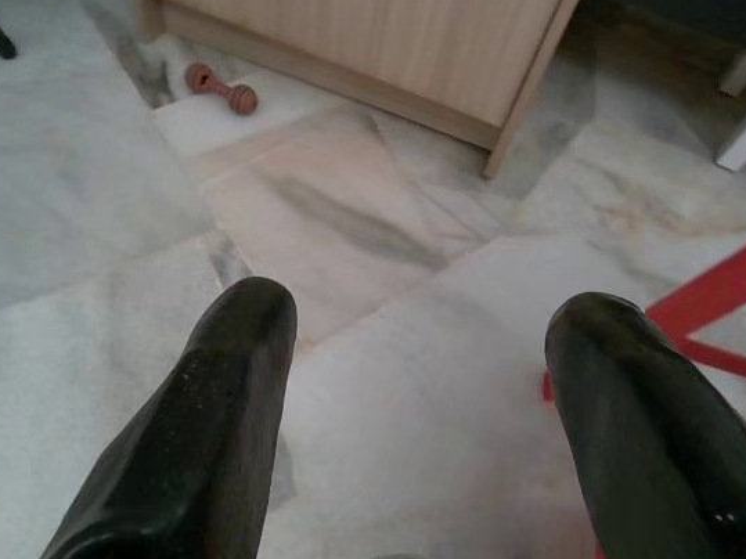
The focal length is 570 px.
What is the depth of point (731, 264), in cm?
42.1
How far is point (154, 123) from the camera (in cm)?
76.3
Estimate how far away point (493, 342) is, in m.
0.668
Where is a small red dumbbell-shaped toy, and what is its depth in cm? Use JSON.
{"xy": [242, 100], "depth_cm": 78.2}
